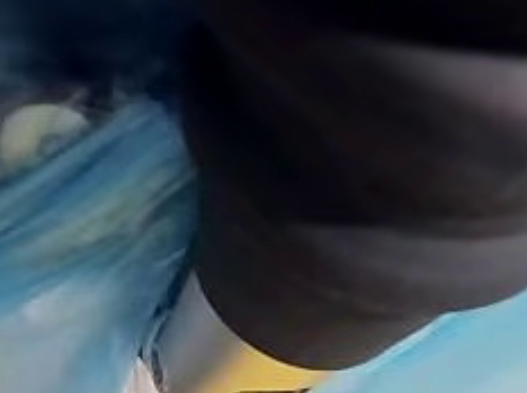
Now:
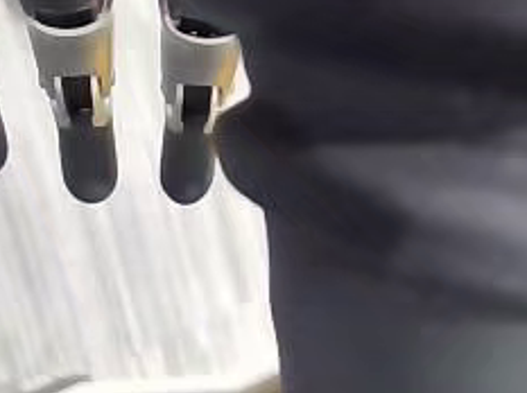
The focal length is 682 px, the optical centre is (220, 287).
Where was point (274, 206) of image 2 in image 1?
on the gripper
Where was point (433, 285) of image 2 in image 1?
on the gripper
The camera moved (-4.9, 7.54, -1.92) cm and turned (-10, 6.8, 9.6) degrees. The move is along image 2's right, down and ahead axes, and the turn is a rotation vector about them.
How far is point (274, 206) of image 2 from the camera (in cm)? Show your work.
Same point in image 1: it moves with the camera, so can't triangulate
Depth by eye ≈ 7.6 cm
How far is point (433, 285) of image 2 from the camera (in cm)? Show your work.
Same point in image 1: it moves with the camera, so can't triangulate
Depth by eye ≈ 6.9 cm
